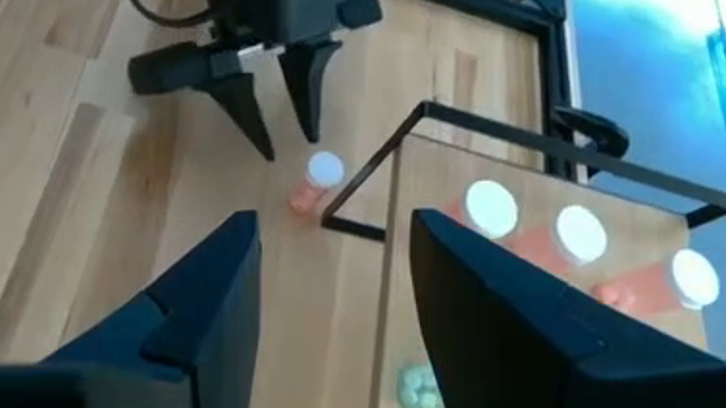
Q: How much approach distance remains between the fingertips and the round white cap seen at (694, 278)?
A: Roughly 15.9 centimeters ahead of the tips.
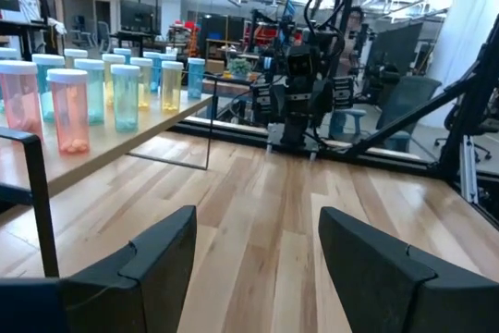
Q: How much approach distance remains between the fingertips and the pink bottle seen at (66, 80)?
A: Roughly 11.6 centimeters ahead of the tips.
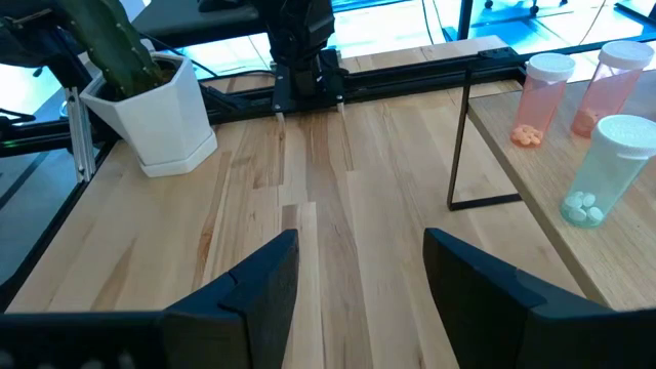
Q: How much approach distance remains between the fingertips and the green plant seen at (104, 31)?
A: Roughly 31.5 centimeters ahead of the tips.
